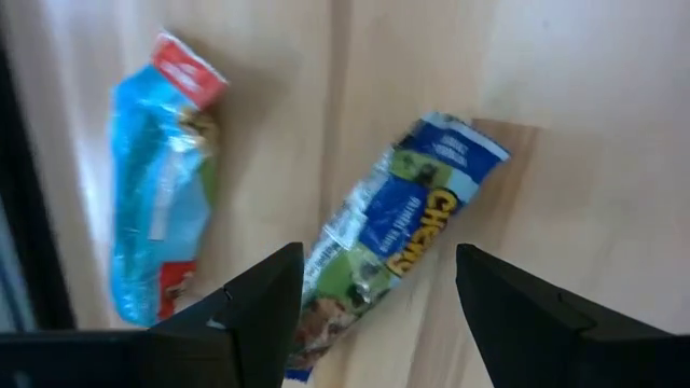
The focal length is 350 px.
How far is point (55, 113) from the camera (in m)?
0.148
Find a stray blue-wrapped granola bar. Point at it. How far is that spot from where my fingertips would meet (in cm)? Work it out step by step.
Where the fingertips would meet: at (380, 258), depth ≈ 11.0 cm
Stray blue-wrapped granola bar: at (429, 171), depth ≈ 10.2 cm
Ahead = object depth - fingertip depth = 10.2 - 11.0 = -0.8 cm
Right of the fingertips ≈ 1.4 cm
Down from the fingertips ≈ -2.7 cm
Total distance = √(ahead² + right² + down²) = √((-0.8)² + 1.4² + (-2.7)²) = 3.1 cm
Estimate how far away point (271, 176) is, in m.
0.138
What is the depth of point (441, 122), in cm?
10.5
